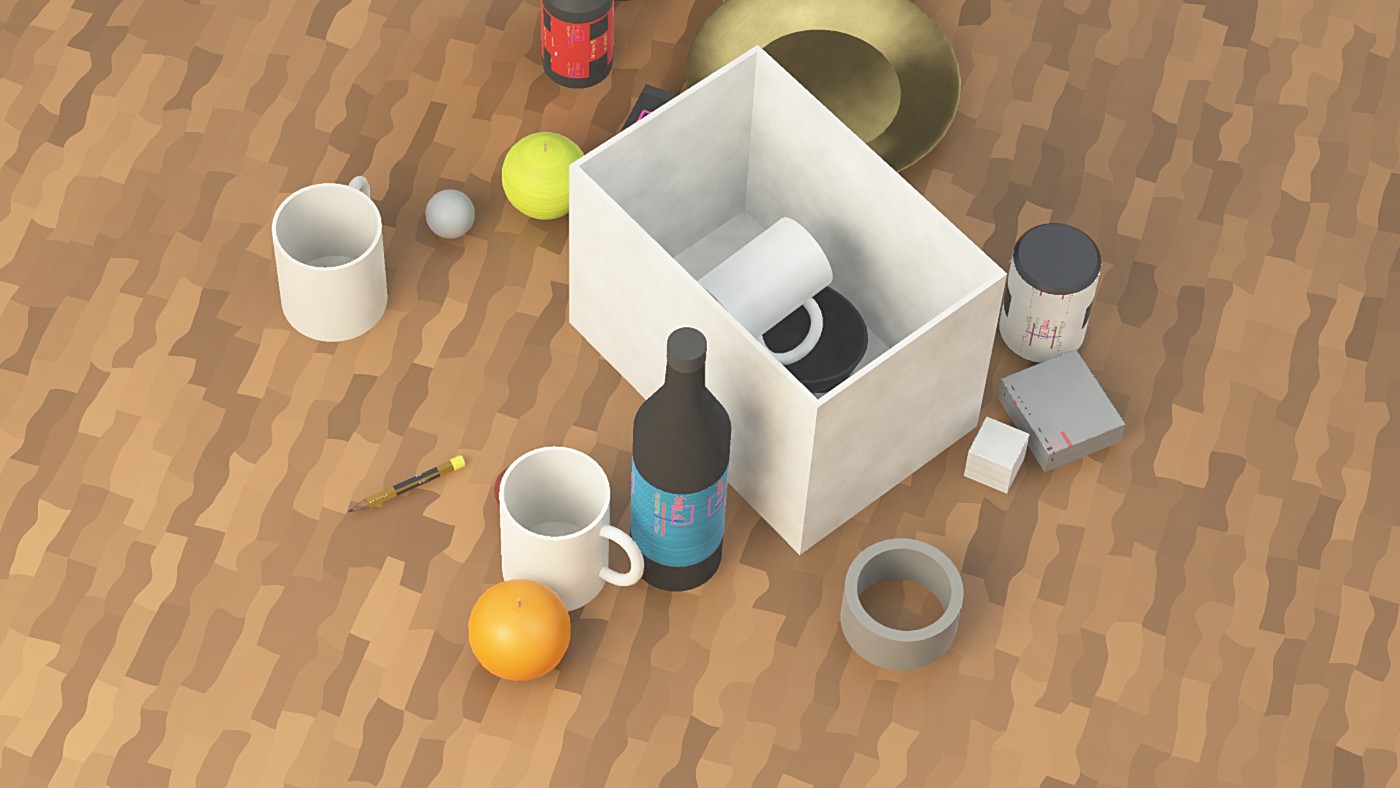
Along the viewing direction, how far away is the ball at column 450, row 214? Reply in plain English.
Close to 2.7 metres.

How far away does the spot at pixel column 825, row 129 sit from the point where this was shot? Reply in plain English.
Close to 2.6 metres.

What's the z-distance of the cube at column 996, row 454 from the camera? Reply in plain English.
It's 2.6 metres away.

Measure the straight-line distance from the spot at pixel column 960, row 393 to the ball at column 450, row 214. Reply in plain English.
It's about 0.5 metres.

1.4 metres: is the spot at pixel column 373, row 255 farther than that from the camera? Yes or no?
yes

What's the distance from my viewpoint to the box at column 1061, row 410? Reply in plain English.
Estimated at 2.6 metres.

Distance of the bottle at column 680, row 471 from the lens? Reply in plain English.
It's roughly 2.4 metres from the lens.

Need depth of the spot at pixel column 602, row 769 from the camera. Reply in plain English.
It's about 2.5 metres away.

